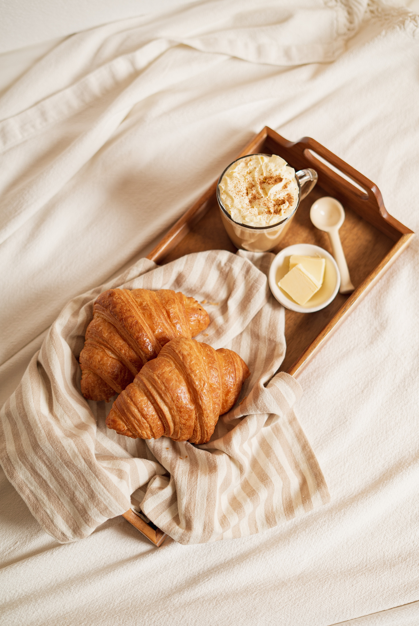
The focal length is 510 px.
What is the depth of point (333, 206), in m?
0.613
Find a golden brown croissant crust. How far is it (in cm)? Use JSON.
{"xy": [180, 392], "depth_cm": 49.1}
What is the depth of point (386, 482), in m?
0.590
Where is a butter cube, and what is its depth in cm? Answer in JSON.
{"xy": [300, 284], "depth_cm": 56.2}
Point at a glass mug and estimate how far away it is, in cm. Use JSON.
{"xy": [263, 232], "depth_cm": 53.8}
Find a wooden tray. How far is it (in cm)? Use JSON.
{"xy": [354, 233], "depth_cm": 61.2}
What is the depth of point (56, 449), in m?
0.495
